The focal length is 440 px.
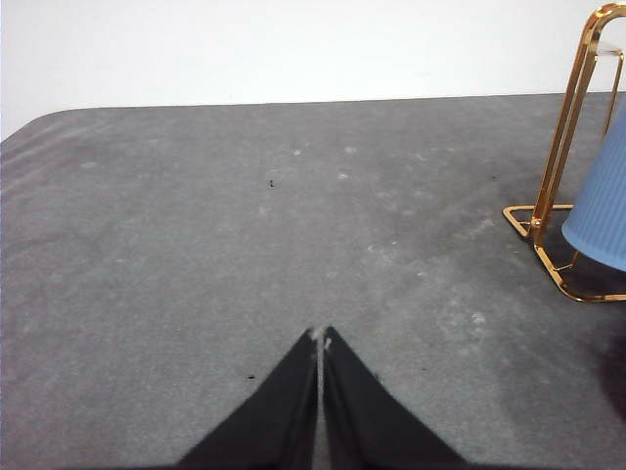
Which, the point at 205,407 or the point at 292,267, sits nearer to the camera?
the point at 205,407

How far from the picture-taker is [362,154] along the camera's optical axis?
1.750 ft

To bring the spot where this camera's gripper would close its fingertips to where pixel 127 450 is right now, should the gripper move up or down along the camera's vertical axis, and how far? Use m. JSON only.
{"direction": "down", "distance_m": 0.078}

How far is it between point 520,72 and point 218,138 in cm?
49.2

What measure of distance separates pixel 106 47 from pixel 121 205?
0.34 m

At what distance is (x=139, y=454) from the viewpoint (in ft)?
0.73

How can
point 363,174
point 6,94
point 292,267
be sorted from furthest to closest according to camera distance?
point 6,94, point 363,174, point 292,267

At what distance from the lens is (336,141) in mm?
568

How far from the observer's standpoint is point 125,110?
27.02 inches

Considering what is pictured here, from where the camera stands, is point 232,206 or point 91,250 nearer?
point 91,250

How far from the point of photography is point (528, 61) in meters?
0.70

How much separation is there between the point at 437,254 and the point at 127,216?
0.28 meters

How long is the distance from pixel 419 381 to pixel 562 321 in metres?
0.11

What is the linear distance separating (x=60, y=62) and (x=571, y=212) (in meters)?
0.69

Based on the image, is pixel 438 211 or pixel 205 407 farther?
pixel 438 211

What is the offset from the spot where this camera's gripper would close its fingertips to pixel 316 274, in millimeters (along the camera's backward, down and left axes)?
(-216, 0, 4)

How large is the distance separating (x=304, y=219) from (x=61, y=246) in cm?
20.8

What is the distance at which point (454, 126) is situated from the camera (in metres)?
0.61

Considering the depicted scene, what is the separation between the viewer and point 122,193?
0.46 metres

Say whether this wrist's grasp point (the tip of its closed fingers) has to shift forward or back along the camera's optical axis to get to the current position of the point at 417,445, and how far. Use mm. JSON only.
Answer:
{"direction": "back", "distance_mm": 53}

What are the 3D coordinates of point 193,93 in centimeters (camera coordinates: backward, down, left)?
(-68.8, -21.9, 19.6)

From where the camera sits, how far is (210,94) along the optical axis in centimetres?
69.1

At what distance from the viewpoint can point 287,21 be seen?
0.64 metres

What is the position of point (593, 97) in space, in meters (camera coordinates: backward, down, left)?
(-0.713, -0.221, -0.436)

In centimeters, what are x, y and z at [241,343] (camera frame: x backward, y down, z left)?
(-28.2, 6.8, 5.0)

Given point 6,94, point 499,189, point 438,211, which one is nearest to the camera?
point 438,211

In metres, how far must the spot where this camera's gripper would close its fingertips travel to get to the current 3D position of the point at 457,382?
0.16
